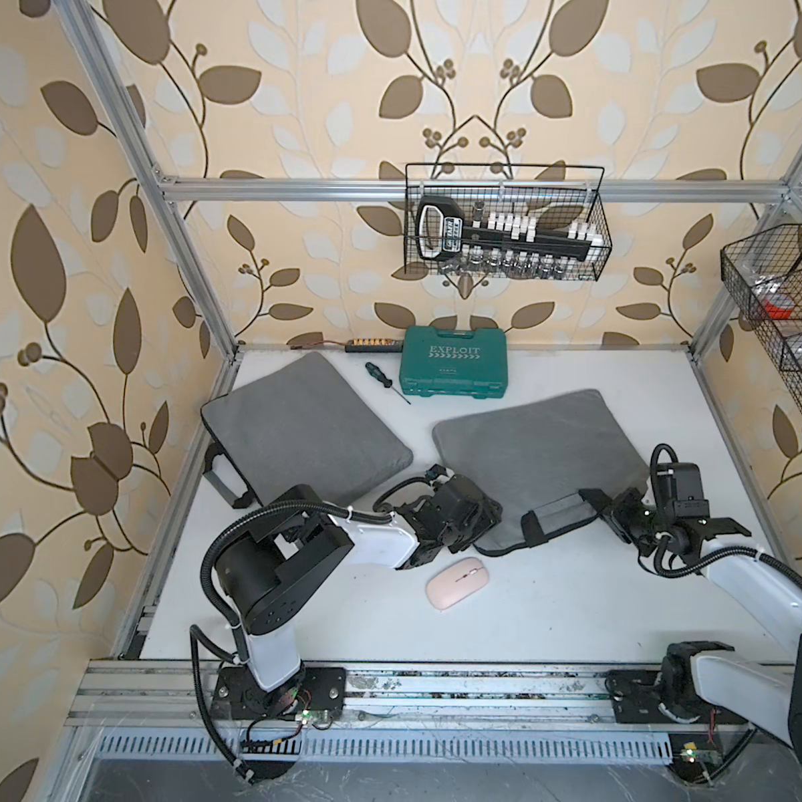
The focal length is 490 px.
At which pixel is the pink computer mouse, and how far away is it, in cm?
(456, 579), 85.2 cm
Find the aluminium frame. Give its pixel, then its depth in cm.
(88, 695), 76.8 cm
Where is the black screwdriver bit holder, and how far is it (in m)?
(354, 343), 1.224 m
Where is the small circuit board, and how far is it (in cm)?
(689, 750), 71.2 cm
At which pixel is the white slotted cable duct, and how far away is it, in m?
(308, 748), 0.714 m
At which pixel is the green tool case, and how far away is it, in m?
(438, 362), 1.152 m
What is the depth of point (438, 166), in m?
0.921
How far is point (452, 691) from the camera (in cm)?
76.3
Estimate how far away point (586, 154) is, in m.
0.905
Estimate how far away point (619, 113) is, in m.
0.851
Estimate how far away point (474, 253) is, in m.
0.894
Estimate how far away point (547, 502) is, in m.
0.933
